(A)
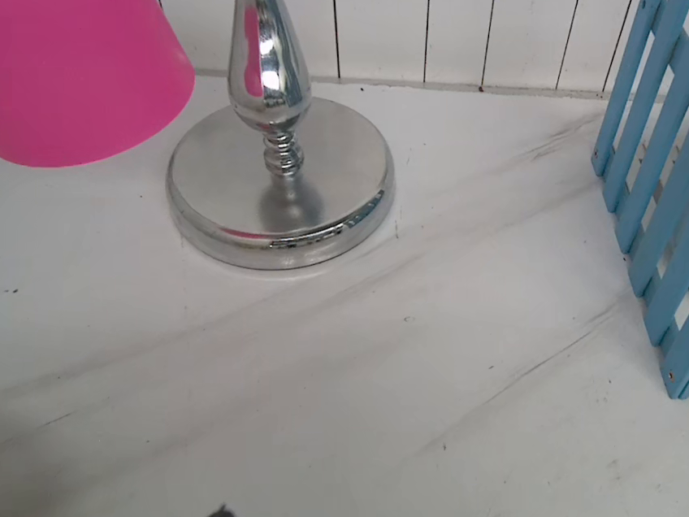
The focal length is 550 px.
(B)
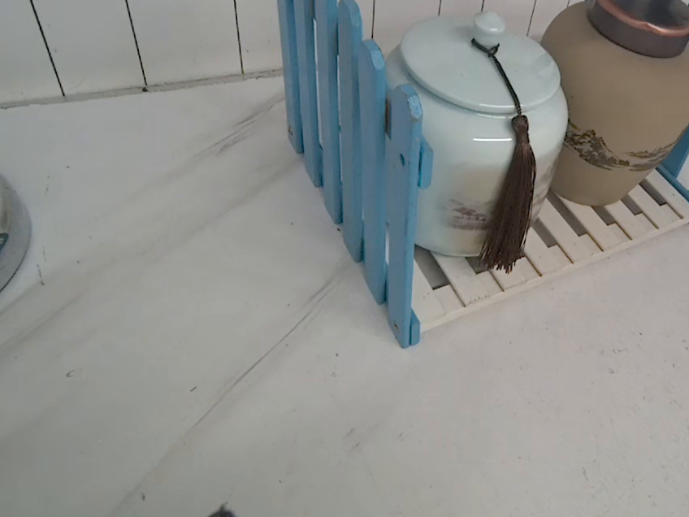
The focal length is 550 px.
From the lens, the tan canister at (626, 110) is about 31.4 centimetres away.
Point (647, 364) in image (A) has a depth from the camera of 31.0 centimetres.
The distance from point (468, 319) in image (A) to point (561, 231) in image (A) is 10.3 centimetres.
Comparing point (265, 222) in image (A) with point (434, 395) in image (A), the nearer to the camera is point (434, 395) in image (A).
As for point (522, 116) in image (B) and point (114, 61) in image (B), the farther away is point (114, 61) in image (B).
